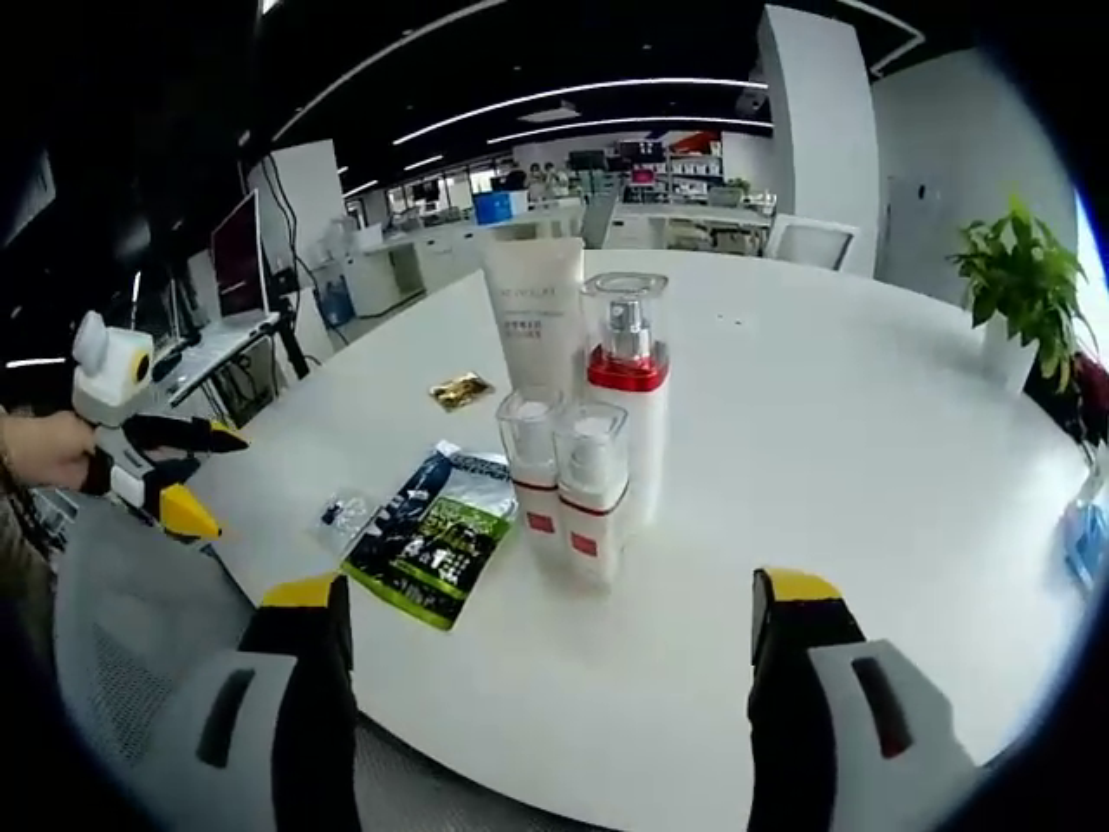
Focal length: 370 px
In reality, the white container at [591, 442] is 0.031 meters wide.
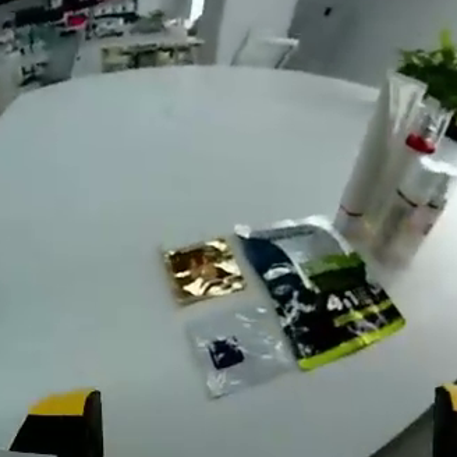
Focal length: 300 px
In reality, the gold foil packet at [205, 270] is 0.059 meters wide.
